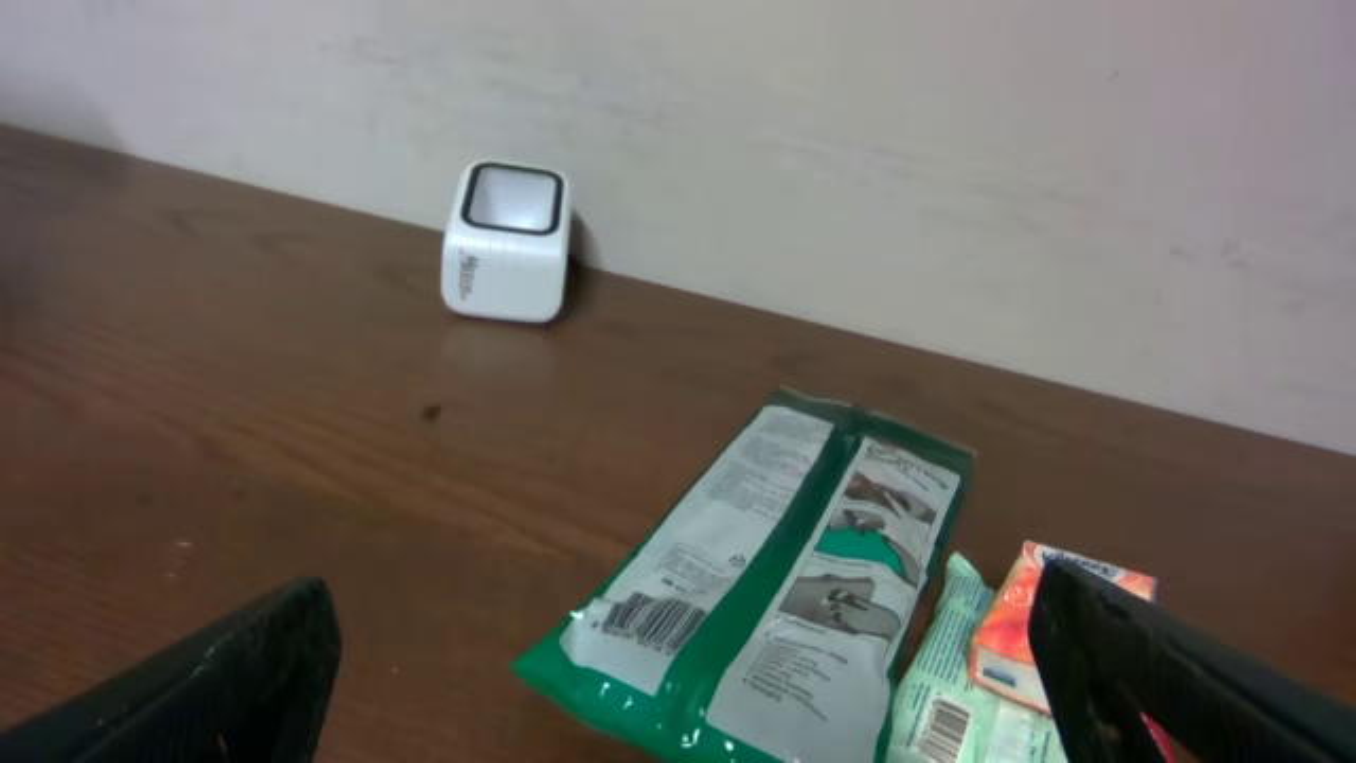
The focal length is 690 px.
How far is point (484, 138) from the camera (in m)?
0.602
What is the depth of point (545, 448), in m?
0.396
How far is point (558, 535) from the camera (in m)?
0.339
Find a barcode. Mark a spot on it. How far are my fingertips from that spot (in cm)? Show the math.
Where the fingertips would meet: pixel (670, 631), depth ≈ 9.5 cm
Barcode: pixel (651, 622), depth ≈ 28.2 cm
Forward = object depth − fingertip depth = 28.2 − 9.5 = 18.7 cm
Right of the fingertips ≈ -0.8 cm
Down from the fingertips ≈ 6.5 cm
Straight-line distance = √(forward² + right² + down²) = √(18.7² + (-0.8)² + 6.5²) = 19.8 cm
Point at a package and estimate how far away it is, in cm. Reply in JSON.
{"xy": [723, 658], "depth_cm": 26.6}
